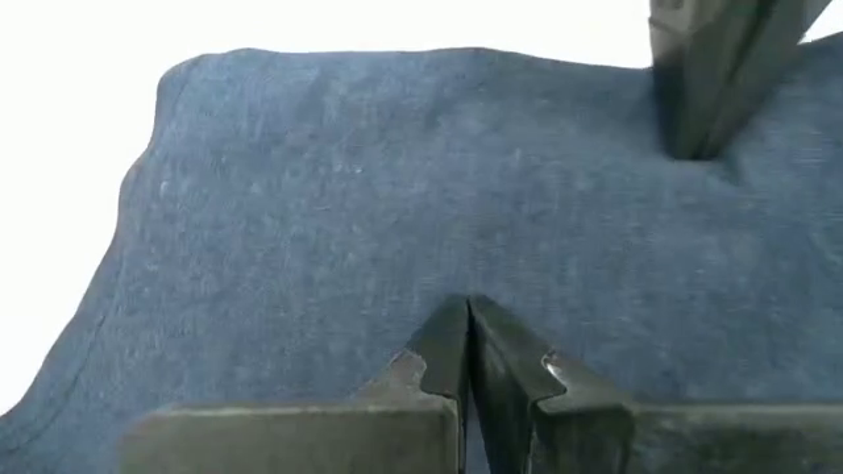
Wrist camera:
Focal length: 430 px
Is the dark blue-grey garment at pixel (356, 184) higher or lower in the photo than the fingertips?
higher
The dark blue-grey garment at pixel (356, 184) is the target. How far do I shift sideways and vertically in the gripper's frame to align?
0.035 m left and 0.022 m up
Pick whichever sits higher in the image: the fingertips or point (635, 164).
point (635, 164)
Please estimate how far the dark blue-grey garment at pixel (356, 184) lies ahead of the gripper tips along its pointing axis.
0.055 m
